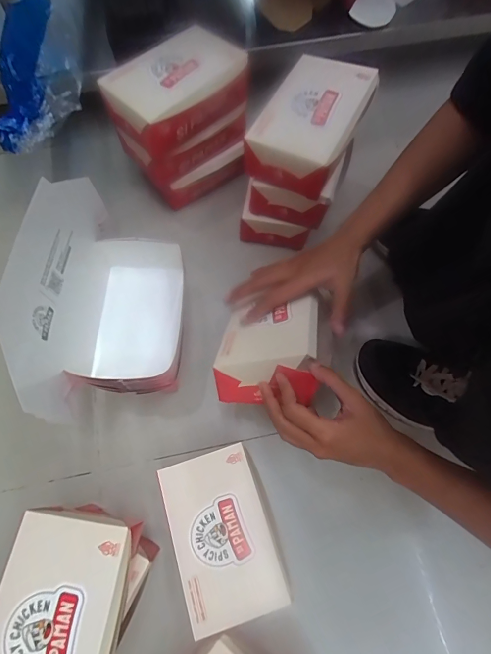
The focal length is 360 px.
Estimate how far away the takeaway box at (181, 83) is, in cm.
50.3
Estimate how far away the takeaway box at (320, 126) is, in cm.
48.2
